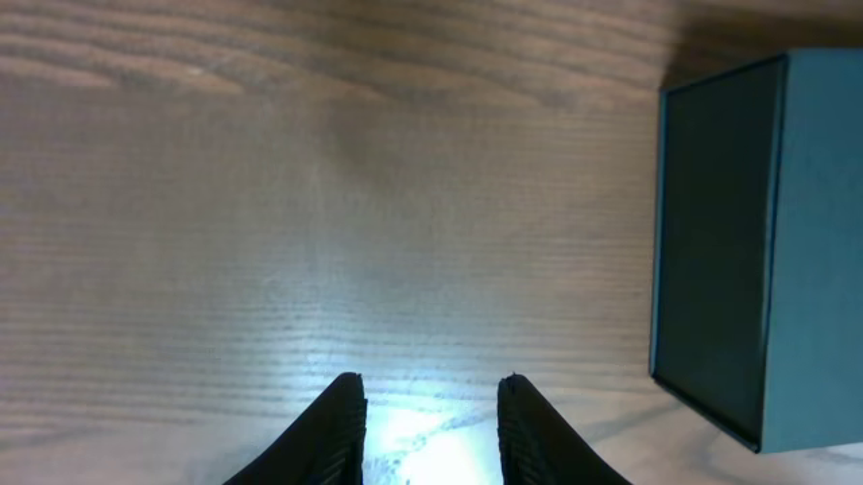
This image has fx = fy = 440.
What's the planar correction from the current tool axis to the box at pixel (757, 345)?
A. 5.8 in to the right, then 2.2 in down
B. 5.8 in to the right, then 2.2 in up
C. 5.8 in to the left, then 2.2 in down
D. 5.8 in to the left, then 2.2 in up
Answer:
A
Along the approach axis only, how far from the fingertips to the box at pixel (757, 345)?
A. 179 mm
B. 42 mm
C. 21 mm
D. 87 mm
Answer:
D
